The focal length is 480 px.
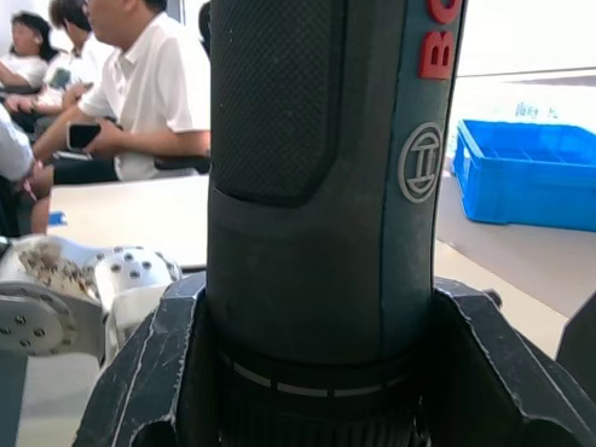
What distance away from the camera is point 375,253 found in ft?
0.21

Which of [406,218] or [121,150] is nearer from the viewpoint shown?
[406,218]

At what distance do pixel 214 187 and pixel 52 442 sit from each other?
0.25 metres

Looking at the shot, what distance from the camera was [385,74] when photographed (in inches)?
2.36

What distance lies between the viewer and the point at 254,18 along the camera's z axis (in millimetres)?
61

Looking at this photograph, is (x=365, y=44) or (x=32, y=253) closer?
(x=365, y=44)

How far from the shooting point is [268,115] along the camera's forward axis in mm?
63

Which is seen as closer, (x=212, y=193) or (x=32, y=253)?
(x=212, y=193)

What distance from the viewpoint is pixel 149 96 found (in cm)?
116.1

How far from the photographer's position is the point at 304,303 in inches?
2.63

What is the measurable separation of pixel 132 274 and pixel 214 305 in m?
0.22

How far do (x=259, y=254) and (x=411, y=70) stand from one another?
0.103 feet

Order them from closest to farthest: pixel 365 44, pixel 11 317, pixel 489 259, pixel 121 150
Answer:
pixel 365 44 → pixel 11 317 → pixel 489 259 → pixel 121 150

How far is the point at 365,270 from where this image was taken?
6.6cm

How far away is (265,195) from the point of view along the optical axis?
0.07 metres

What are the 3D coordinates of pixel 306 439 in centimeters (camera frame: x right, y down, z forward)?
(0.1, 3.4, 7.5)

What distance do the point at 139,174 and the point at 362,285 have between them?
1267mm

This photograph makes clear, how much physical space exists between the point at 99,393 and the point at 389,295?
42 millimetres

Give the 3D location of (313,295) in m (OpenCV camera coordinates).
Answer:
(0.002, 0.010, 0.066)

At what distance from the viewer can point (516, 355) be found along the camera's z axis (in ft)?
0.21

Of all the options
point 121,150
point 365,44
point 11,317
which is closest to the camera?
point 365,44

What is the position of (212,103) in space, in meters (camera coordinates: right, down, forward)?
(-0.013, -0.018, 0.069)
